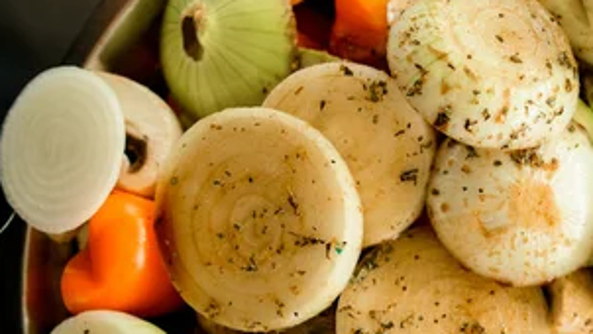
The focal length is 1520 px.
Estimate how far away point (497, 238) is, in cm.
49.2
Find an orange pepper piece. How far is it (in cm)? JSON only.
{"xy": [374, 0], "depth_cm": 52.2}
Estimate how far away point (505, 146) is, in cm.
48.3
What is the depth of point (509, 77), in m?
0.476
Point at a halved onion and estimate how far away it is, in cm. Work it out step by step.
Pixel: (258, 219)
Endpoints: (230, 109), (283, 329)
Span in the image = √((283 - 230)² + (329 - 109)²) = 226 px
True span ≈ 7.2 cm
Distance = focal length · true span / span in the image = 1520 · 7.2 / 226 = 48.4 cm
